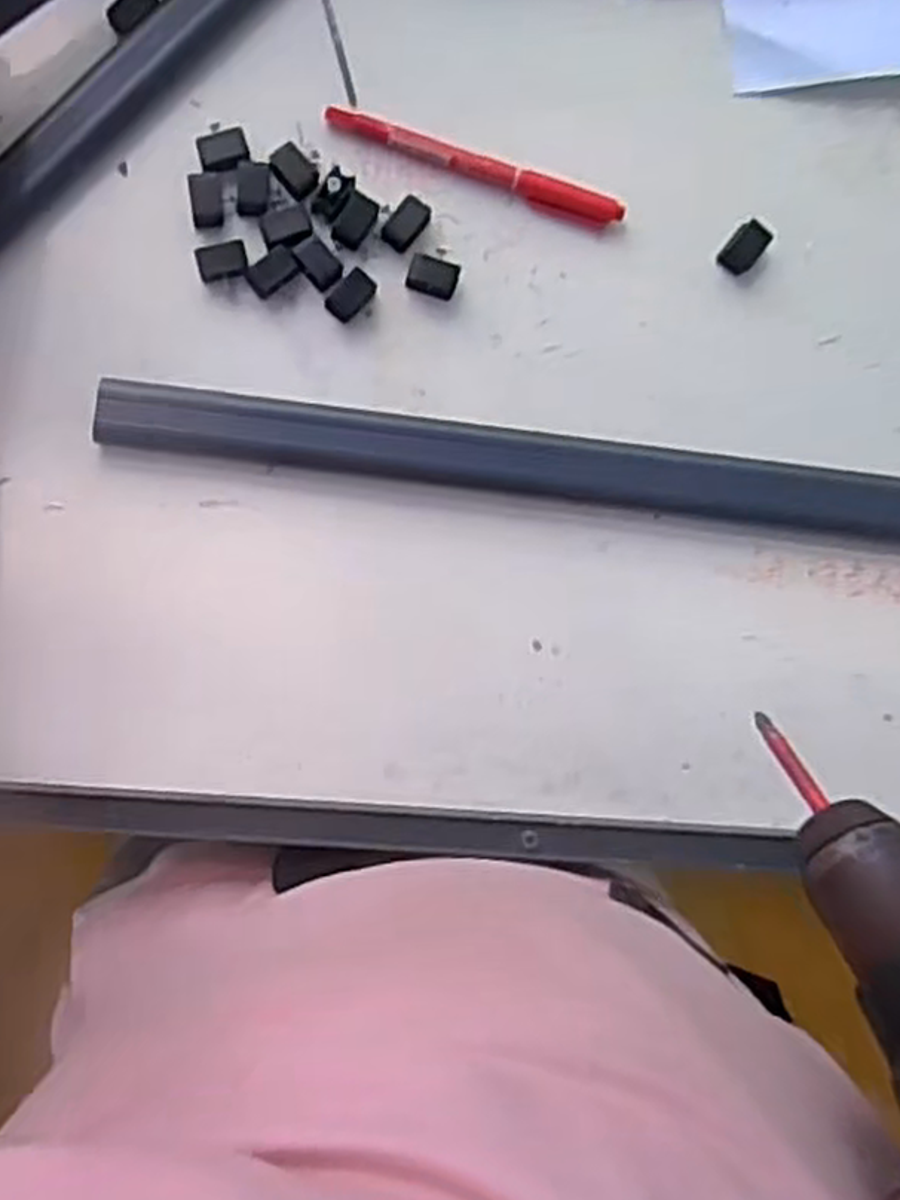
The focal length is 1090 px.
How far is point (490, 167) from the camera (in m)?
0.49
